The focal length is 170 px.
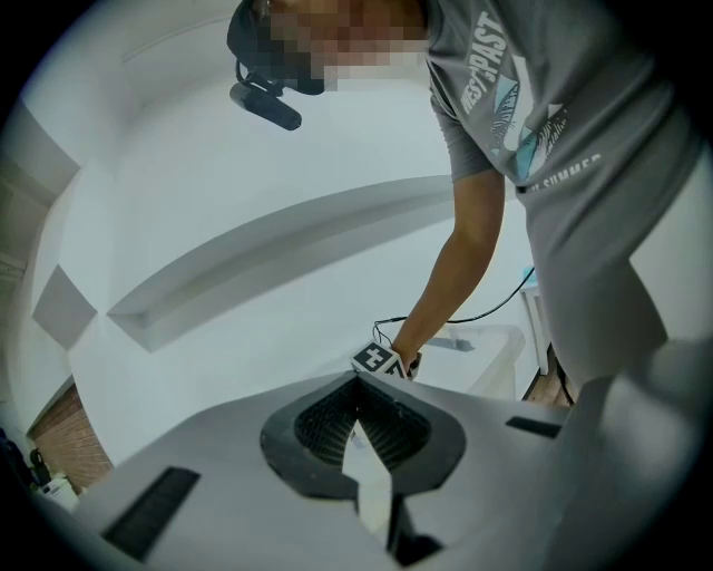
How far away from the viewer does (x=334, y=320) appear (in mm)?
537

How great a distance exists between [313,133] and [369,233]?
39.6 centimetres

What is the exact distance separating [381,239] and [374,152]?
0.311 meters

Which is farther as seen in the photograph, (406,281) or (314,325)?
(406,281)

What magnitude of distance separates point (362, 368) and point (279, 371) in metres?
0.355

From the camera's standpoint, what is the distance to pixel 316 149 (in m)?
0.417

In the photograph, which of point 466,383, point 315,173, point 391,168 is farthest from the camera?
point 466,383

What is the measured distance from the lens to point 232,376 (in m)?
0.426

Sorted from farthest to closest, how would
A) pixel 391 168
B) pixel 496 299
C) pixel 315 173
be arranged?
1. pixel 496 299
2. pixel 391 168
3. pixel 315 173

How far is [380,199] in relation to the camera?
1.915 ft

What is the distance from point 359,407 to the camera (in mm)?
97

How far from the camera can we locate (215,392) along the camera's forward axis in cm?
39.9

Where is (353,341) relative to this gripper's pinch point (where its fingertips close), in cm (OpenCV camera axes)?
(-2.1, 13.2, 43.1)

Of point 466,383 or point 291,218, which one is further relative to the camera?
point 466,383

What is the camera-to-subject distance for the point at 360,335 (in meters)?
0.550

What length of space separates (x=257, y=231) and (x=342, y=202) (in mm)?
267

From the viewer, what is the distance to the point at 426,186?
2.062 ft

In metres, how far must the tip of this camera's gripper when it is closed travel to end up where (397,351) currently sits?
0.230

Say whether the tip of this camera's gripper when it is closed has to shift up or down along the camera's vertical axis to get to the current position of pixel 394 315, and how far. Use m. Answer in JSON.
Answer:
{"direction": "down", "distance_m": 0.051}

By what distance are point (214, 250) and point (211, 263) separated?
79 mm

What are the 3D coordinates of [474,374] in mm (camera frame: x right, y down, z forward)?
(529, 401, 624)

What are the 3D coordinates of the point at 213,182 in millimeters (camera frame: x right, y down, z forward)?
(-410, -295, 344)

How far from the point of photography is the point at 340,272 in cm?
56.6

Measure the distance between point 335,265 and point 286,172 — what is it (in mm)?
324

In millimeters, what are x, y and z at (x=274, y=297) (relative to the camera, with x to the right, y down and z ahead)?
(-263, 35, 501)

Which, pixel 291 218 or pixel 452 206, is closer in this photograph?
pixel 291 218

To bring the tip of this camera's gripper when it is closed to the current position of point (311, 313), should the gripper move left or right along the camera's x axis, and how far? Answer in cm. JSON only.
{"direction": "left", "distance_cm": 15.6}
